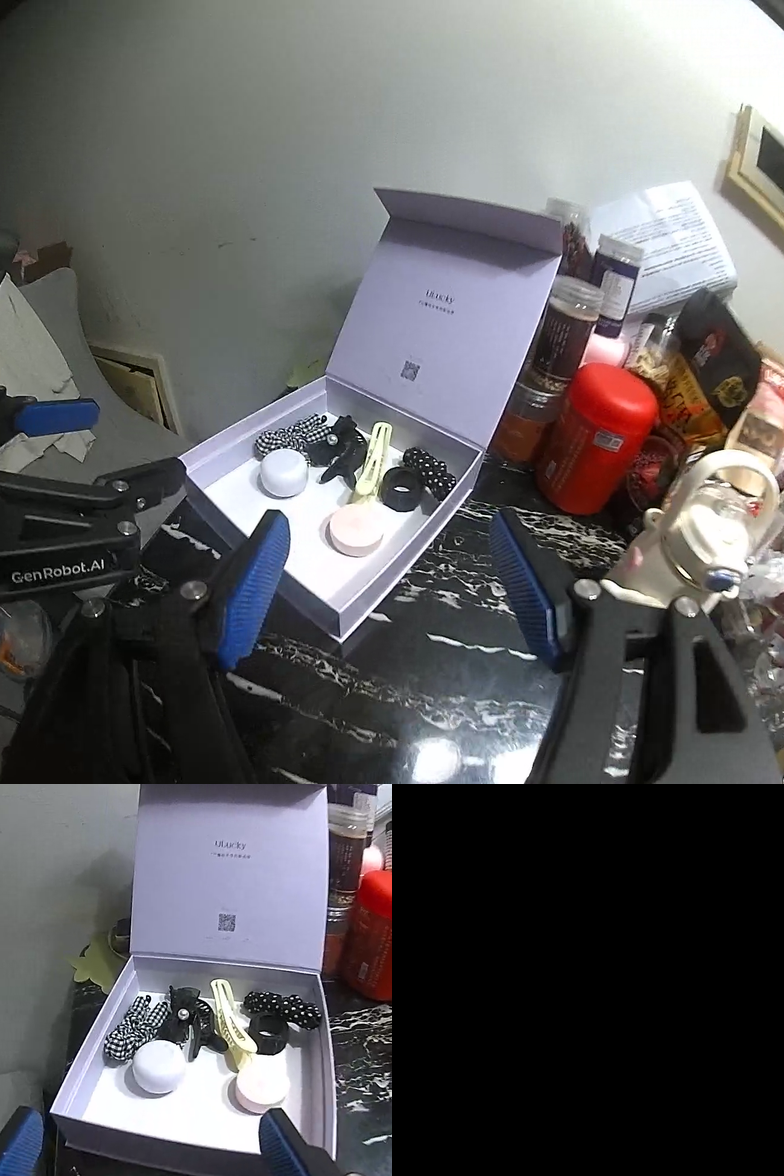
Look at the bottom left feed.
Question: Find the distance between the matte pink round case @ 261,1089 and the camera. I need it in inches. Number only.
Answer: 12.0

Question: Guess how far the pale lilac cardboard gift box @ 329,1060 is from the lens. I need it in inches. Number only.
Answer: 11.2

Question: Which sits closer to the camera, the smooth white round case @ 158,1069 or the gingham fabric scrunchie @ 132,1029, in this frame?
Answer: smooth white round case

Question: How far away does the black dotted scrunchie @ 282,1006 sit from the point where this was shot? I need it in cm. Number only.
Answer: 34.8

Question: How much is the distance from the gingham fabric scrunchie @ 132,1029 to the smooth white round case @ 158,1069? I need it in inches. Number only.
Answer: 2.9

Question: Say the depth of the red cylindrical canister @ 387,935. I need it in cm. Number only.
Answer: 33.8

